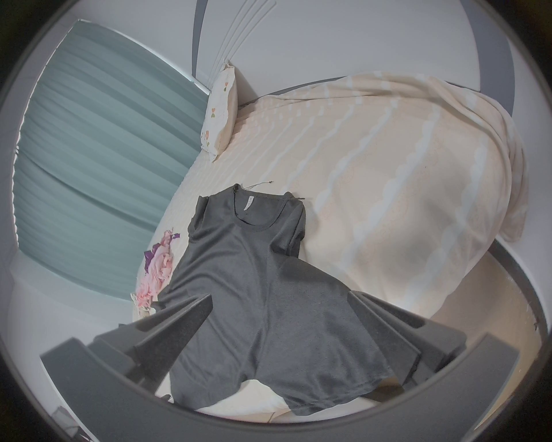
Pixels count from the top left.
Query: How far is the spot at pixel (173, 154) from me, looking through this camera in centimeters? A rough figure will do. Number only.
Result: 126
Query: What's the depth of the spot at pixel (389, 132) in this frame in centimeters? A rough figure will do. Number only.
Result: 16
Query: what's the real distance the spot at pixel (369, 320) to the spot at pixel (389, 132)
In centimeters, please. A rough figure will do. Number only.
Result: 23
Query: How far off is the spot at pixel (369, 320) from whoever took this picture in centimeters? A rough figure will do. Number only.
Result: 6
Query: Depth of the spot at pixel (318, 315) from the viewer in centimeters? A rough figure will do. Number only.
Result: 13
